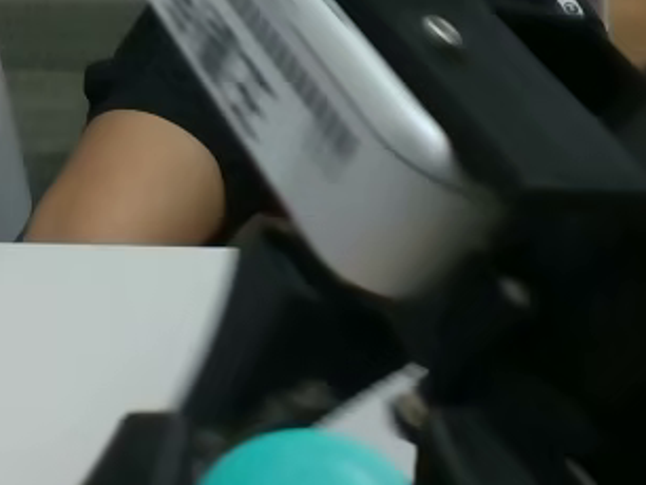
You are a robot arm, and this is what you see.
**Question:** Give the depth of pixel column 178, row 332 relative to the camera.
A) 1.106 m
B) 0.196 m
C) 0.621 m
D) 0.349 m
**Answer:** C

**Question:** Is pixel column 129, row 308 or is pixel column 275, row 467 the farther one from the camera?
A) pixel column 129, row 308
B) pixel column 275, row 467
**Answer:** A

**Question:** Please tell me the depth of pixel column 96, row 477 as seen from the camera.
A) 0.106 m
B) 0.016 m
C) 0.031 m
D) 0.057 m
**Answer:** A

**Question:** Distance of pixel column 77, row 281 from the lens?
A) 1.299 m
B) 0.659 m
**Answer:** B

**Question:** Estimate depth: pixel column 24, row 159.
A) 5.679 m
B) 3.343 m
C) 1.968 m
**Answer:** C

**Question:** Pixel column 275, row 467 from pixel column 178, row 332, distance?
A) 0.356 m
B) 0.516 m
**Answer:** B

**Question:** Could you estimate how far pixel column 87, row 1 is from the camera?
A) 2.343 m
B) 0.908 m
C) 1.458 m
**Answer:** A

